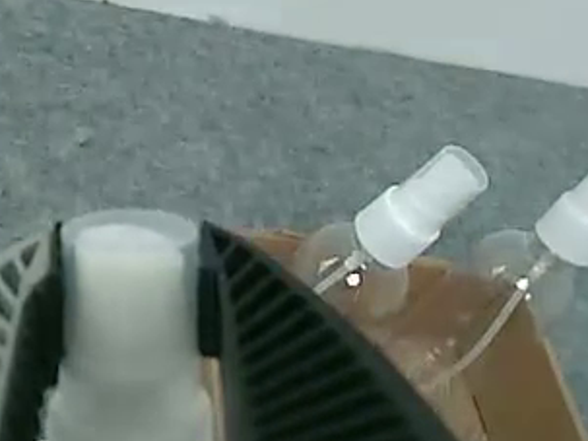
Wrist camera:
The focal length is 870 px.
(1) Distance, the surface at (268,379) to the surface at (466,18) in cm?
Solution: roughly 62.6 centimeters
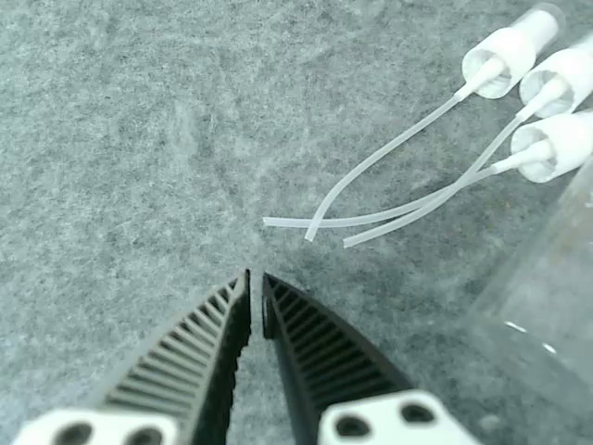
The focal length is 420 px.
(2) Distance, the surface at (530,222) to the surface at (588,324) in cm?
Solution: roughly 4.1 centimeters
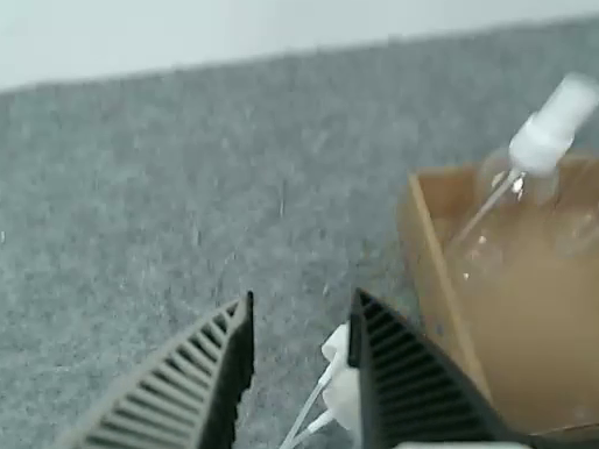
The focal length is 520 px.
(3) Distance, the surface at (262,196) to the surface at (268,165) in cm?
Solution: roughly 2.7 centimeters
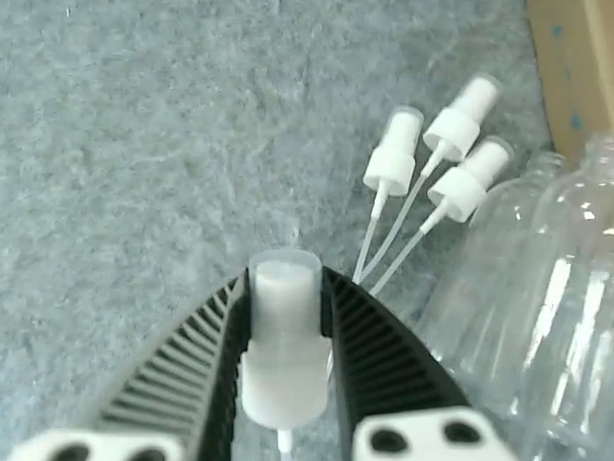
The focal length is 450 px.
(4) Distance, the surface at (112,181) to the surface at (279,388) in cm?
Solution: roughly 16.8 centimeters
